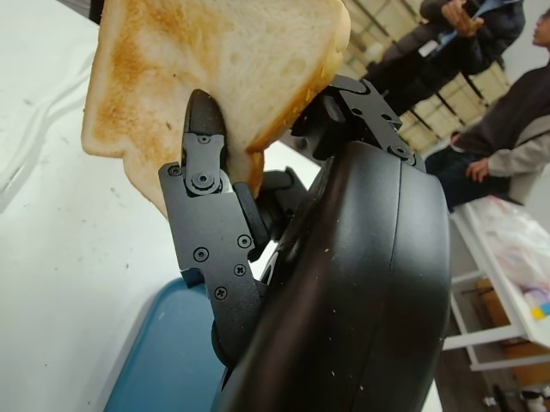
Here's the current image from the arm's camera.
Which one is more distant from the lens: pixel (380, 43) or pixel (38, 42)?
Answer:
pixel (380, 43)
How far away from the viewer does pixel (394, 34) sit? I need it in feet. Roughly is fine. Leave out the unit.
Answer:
8
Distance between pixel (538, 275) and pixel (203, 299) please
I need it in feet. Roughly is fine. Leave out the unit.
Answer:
4
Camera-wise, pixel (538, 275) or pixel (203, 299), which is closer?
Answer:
pixel (203, 299)
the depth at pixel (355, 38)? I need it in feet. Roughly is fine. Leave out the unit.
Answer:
8
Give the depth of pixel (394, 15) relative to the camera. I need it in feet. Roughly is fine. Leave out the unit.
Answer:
8
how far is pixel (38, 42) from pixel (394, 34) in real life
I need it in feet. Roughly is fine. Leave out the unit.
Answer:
9
